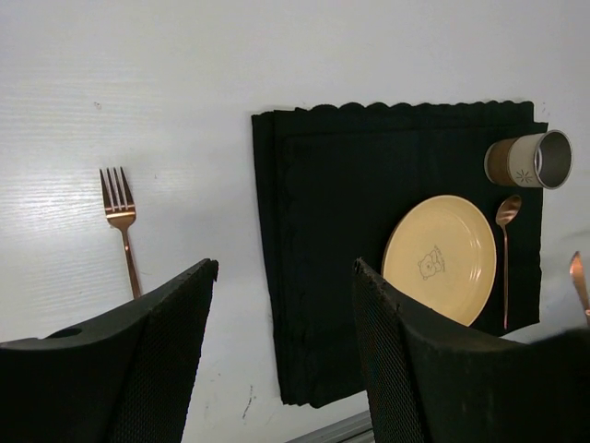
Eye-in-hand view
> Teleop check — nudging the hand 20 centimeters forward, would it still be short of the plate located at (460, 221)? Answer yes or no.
Yes.
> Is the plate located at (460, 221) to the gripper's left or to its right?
The plate located at (460, 221)? right.
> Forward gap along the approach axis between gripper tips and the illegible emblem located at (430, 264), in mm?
Around 198 millimeters to go.
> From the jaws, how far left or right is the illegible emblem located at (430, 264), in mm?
From here, 193 millimeters to the right.
